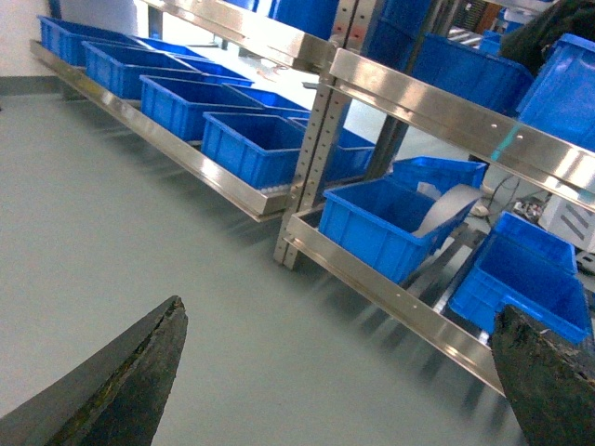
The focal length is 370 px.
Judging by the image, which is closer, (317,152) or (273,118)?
(317,152)

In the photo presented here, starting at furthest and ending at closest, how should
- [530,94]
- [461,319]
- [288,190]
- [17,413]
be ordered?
1. [288,190]
2. [461,319]
3. [530,94]
4. [17,413]

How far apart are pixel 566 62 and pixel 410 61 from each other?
922 millimetres

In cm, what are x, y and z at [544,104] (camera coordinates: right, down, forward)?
(49.7, -26.4, 76.2)

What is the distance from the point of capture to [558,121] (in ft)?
2.49

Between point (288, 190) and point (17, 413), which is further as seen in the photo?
point (288, 190)

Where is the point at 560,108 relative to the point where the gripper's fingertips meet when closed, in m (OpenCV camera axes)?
(0.511, -0.274, 0.646)

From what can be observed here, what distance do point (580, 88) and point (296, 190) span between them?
2.920 feet

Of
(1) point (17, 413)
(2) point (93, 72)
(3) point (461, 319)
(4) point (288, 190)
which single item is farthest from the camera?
(2) point (93, 72)

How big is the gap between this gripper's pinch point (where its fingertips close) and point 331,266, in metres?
1.14

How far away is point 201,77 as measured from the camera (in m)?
2.08

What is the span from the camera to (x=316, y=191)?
53.29 inches

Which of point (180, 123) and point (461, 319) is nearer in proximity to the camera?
point (461, 319)

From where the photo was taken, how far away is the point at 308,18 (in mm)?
1136

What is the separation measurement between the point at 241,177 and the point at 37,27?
1.89 meters

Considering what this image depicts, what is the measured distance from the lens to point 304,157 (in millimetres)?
1316

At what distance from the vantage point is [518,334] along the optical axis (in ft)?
0.29

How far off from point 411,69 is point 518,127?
88.5cm

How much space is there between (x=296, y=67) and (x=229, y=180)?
51.0 centimetres

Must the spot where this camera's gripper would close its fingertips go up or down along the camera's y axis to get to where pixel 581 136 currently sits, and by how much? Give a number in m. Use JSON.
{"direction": "up", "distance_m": 0.217}

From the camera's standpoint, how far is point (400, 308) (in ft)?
3.65

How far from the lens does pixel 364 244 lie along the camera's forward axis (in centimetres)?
115.7

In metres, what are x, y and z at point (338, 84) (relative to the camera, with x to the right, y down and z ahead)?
(0.095, -0.408, 1.023)

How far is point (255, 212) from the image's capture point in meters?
1.38

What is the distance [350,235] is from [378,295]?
0.669 ft

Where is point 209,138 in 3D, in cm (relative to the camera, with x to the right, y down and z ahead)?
(-37.5, -36.7, 146.6)

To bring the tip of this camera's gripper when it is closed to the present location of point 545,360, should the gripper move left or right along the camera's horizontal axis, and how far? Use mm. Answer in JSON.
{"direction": "right", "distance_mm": 43}
